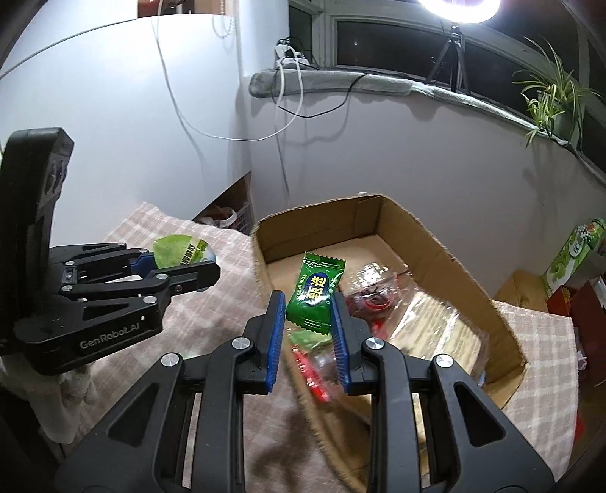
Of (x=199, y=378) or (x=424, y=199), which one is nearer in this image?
(x=199, y=378)

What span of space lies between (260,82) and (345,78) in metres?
0.23

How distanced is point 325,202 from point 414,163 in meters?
0.39

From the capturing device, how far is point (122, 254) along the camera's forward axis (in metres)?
0.14

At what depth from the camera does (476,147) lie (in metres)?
0.41

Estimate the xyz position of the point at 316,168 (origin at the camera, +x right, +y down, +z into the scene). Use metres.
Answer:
(0.034, -0.203, 0.645)

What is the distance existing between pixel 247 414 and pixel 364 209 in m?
0.25

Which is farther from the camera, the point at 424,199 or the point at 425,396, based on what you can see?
the point at 424,199

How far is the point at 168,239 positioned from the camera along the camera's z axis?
0.490ft

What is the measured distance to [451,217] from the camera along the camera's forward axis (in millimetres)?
550

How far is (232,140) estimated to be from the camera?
61.3 cm

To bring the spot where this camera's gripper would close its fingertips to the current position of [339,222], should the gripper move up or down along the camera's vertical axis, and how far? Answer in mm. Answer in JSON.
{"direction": "up", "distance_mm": 58}

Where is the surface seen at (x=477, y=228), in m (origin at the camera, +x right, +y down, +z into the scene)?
(0.491, -0.032, 0.529)

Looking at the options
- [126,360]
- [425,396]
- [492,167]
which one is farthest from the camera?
[492,167]

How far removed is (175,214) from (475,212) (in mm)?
773

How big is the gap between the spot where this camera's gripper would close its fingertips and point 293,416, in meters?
0.11

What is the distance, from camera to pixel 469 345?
13.0cm

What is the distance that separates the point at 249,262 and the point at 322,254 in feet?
0.29

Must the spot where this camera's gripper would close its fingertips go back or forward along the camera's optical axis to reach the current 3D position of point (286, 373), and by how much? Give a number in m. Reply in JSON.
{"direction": "forward", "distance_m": 0.051}

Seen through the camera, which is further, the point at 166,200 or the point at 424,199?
the point at 424,199

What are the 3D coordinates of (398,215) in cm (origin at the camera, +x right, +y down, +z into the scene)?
(11.0, -2.8, 25.6)

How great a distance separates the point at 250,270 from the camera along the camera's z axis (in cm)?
26.7

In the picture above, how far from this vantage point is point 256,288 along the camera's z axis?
0.25m

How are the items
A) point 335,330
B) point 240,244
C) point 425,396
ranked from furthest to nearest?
point 240,244
point 335,330
point 425,396

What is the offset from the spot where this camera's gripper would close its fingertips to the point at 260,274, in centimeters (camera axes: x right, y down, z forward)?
(-3.7, -0.8, 5.9)

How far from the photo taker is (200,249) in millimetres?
160

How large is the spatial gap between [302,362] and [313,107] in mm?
568
